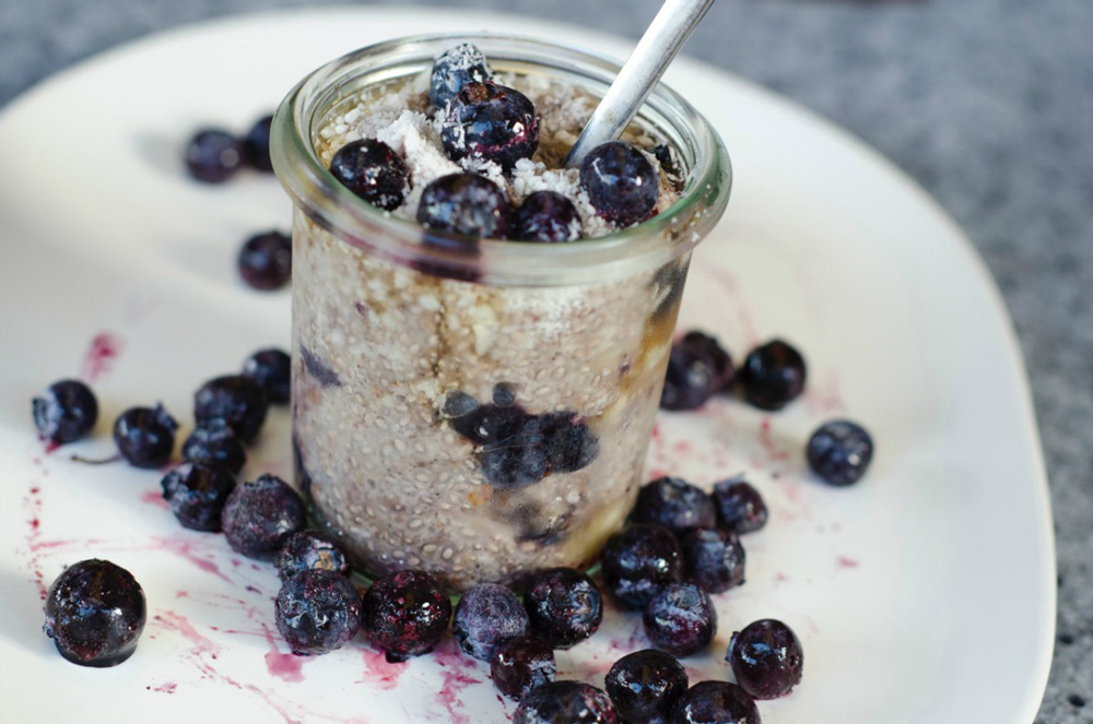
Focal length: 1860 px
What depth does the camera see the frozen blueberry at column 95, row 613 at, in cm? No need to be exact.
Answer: Maybe 24 cm.
